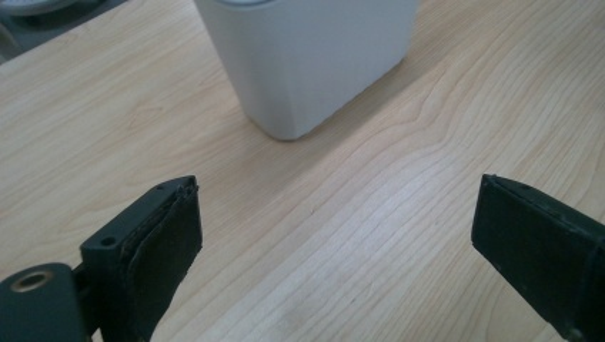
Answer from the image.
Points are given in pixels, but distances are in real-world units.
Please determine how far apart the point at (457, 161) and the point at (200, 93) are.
21.2 cm

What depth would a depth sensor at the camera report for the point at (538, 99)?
23.0 cm

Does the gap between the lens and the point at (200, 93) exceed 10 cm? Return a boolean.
true

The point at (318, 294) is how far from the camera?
17.7 cm

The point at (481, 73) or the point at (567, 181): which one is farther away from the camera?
the point at (481, 73)

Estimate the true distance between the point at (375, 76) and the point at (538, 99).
12.1 cm

